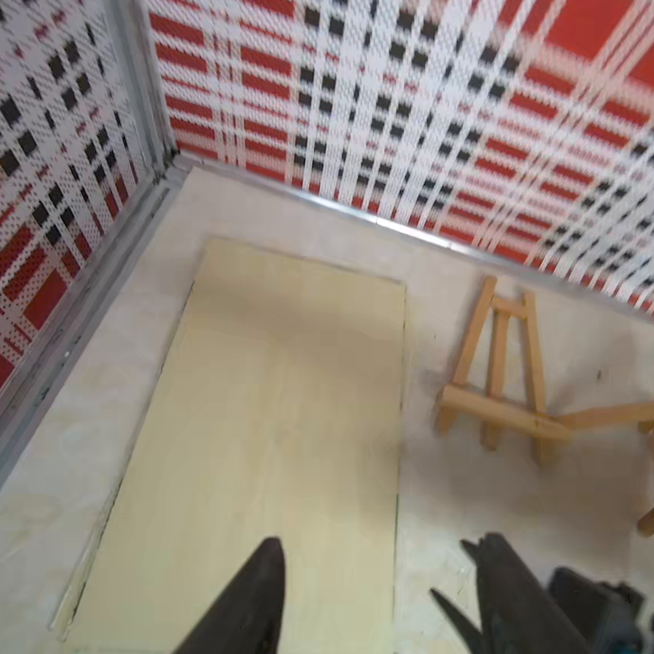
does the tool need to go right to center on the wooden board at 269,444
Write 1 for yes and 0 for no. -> 0
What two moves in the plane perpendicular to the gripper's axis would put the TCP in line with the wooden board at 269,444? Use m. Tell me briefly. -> Go 0.130 m to the left and 0.221 m down.
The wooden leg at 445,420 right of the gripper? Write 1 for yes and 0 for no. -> 1
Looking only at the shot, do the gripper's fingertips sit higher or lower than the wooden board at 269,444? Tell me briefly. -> The gripper's fingertips are lower in the shot.
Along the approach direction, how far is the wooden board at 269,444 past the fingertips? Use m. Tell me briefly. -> 0.291 m in the pointing direction.
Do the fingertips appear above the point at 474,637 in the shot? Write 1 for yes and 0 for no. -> 1.
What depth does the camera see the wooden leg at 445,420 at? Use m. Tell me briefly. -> About 0.527 m.
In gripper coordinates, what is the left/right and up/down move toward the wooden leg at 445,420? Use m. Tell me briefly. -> Go 0.089 m to the right and 0.243 m down.
